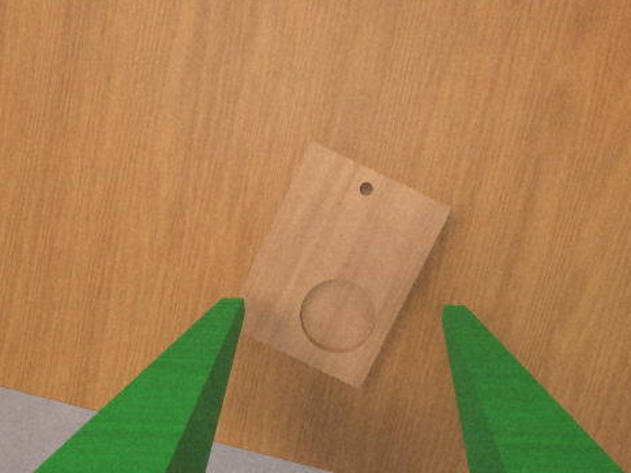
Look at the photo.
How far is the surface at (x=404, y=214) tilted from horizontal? 0 degrees.
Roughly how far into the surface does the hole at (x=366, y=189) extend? 0.7 cm.
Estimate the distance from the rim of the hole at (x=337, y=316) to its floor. 0.5 cm.
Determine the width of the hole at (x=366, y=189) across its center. 0.5 cm.
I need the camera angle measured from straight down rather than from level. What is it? 10 degrees.
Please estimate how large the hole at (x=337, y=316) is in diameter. 2.9 cm.
